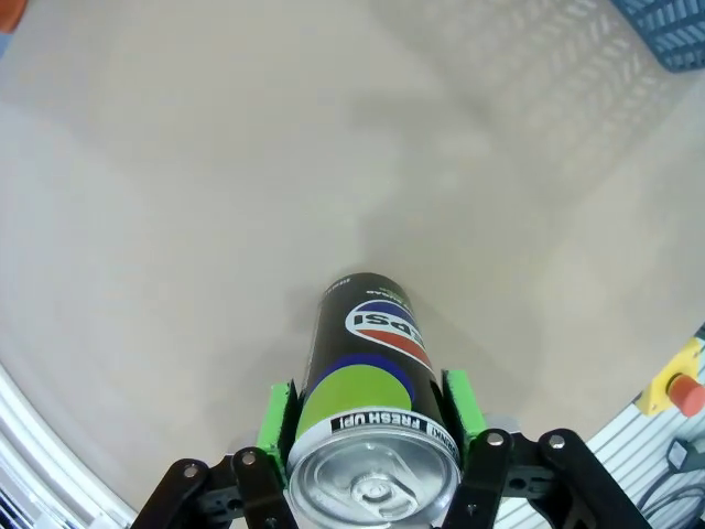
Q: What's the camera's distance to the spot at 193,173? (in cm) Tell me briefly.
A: Approximately 23.2 cm.
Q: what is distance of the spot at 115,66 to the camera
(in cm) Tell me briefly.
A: I'd estimate 21.8 cm.
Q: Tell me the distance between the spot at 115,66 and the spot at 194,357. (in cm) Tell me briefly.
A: That's roughly 21.5 cm.
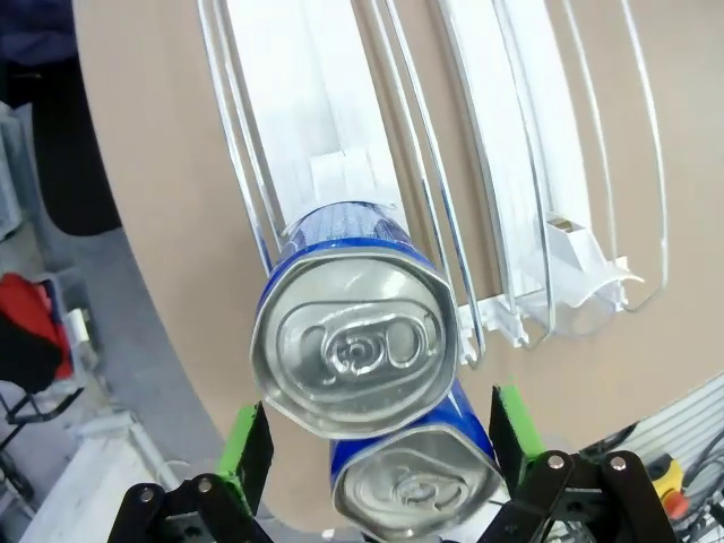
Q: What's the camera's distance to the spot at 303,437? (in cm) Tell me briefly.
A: Approximately 27.0 cm.
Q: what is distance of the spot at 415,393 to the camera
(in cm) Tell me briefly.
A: I'd estimate 10.1 cm.
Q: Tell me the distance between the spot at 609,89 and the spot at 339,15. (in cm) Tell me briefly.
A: That's roughly 17.5 cm.
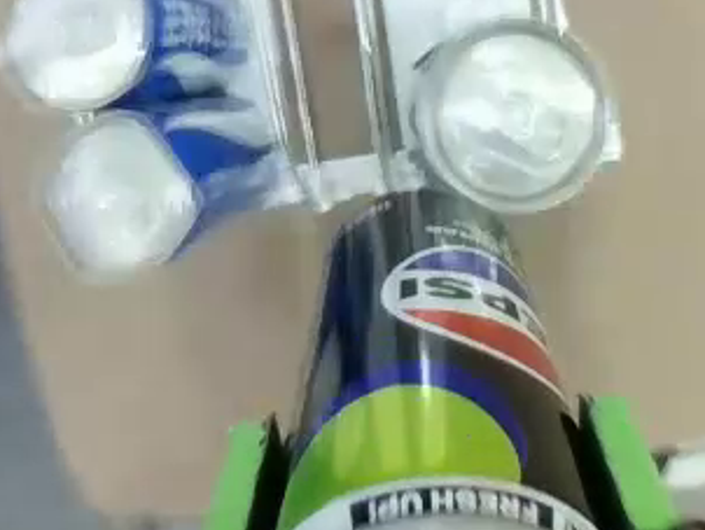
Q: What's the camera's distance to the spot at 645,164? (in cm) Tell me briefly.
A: Approximately 37.2 cm.
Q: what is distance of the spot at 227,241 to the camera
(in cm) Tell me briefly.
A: I'd estimate 40.2 cm.
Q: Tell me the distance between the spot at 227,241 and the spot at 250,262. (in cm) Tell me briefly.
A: That's roughly 1.5 cm.
